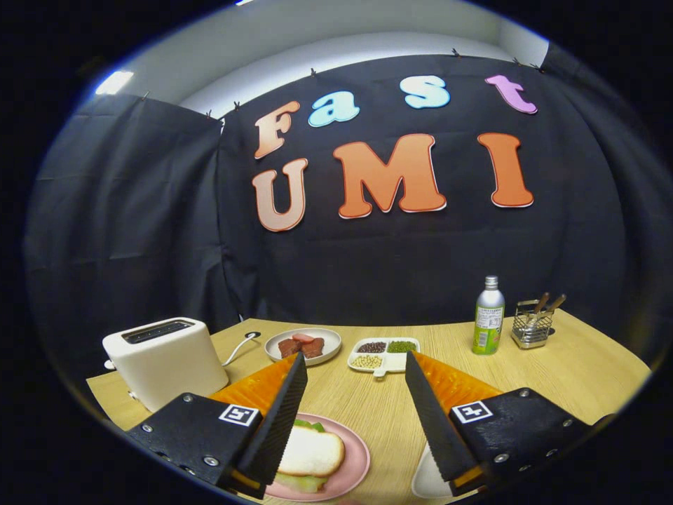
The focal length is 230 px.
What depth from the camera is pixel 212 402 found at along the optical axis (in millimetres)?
67

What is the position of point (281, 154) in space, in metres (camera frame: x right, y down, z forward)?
(-0.256, -0.506, 0.936)

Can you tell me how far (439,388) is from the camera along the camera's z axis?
0.087 m

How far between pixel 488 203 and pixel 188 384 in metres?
0.900

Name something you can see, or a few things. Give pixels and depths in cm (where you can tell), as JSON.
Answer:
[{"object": "pink plate", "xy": [353, 459]}, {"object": "leafy greens", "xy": [306, 482]}, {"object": "bottle", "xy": [488, 315], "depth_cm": 35.1}, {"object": "worktop", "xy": [553, 365]}, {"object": "toaster", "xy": [165, 359]}, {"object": "white dish", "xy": [425, 480]}]

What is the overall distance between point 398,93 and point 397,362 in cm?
103.3

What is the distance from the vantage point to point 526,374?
24.0cm

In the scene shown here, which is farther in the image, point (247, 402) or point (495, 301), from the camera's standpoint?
point (495, 301)

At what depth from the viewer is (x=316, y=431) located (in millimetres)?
213

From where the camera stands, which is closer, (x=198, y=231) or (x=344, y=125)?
(x=344, y=125)

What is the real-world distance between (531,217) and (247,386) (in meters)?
0.816

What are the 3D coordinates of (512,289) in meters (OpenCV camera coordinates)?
(0.554, 0.129, 0.563)

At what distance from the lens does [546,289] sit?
506mm

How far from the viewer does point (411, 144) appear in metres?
0.677

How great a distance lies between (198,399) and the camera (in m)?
0.066

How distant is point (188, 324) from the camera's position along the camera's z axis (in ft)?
1.107

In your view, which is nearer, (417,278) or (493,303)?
(493,303)

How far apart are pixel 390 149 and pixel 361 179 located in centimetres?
16.5
